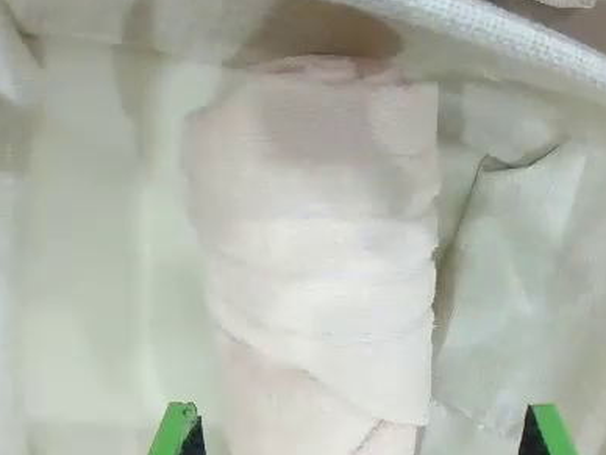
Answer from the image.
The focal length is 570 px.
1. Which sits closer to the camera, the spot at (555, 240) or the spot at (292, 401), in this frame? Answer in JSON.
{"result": "spot at (292, 401)"}
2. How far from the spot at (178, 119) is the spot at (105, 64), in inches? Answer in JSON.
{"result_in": 1.3}
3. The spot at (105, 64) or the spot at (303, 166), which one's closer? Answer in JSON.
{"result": "spot at (303, 166)"}
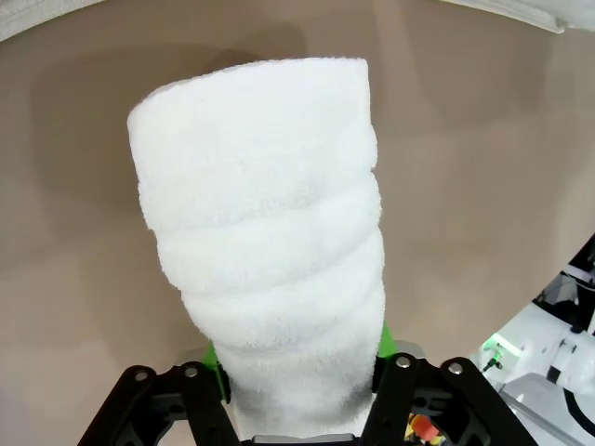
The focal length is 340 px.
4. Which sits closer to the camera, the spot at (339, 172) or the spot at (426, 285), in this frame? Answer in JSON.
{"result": "spot at (339, 172)"}
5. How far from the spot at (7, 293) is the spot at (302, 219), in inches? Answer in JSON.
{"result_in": 5.7}
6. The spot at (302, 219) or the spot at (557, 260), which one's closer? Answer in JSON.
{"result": "spot at (302, 219)"}
